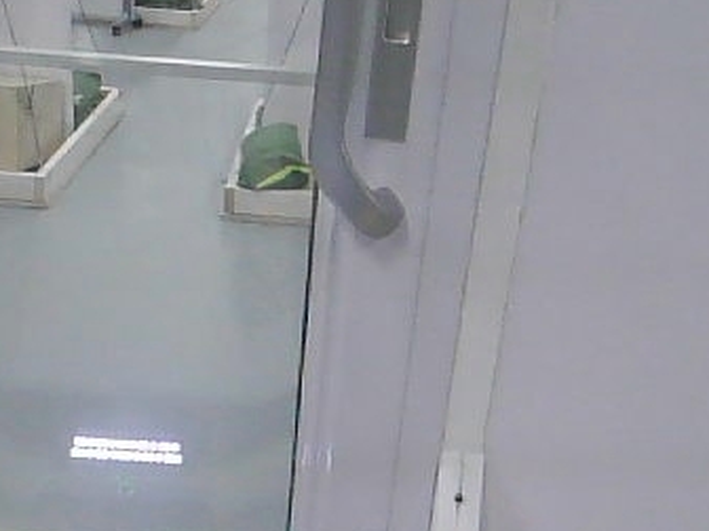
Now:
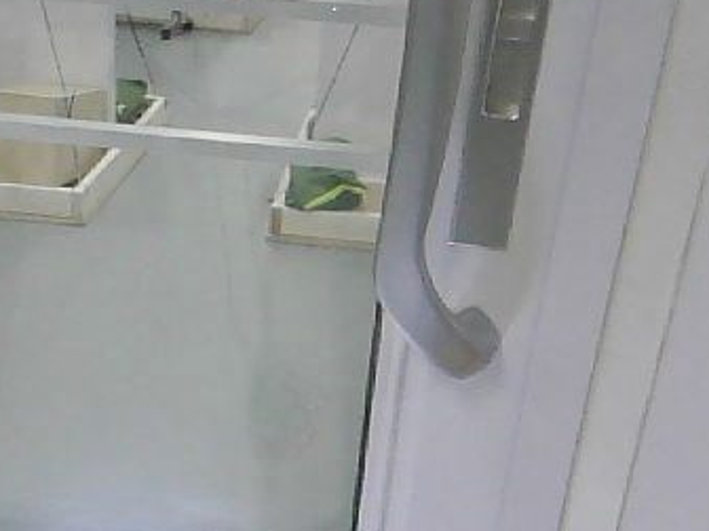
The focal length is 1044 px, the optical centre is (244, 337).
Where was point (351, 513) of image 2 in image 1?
[298, 362]
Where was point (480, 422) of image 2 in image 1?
[391, 278]
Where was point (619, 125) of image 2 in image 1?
[480, 46]
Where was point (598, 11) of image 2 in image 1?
out of view
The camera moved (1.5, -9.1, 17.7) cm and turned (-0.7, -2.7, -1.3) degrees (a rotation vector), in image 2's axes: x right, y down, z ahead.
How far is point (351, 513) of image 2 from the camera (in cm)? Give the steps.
In image 1: (298, 362)
Lens distortion: small
Corrected for the turn = (298, 362) rotated by (0.7, 2.7, 1.3) degrees = (347, 351)
Disparity in y = 351 - 513 = -162 px
Pixels from centre = 351 - 337 = 14 px
Depth = (focal length * move down - pixels from centre * move ahead) / disparity = (1044 * (-9.1) - 14 * 17.7) / (-162) = (-9500.4 - 247.8) / (-162) = -9748.2 / (-162) = 60.2 cm
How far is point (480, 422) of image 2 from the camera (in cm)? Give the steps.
In image 1: (391, 278)
Lens distortion: small
Corrected for the turn = (391, 278) rotated by (0.7, 2.7, 1.3) degrees = (443, 269)
Disparity in y = 269 - 422 = -153 px
Pixels from centre = 269 - 337 = -68 px
Depth = (focal length * move down - pixels from centre * move ahead) / disparity = (1044 * (-9.1) - (-68) * 17.7) / (-153) = (-9500.4 - (-1203.6)) / (-153) = -8296.8 / (-153) = 54.2 cm
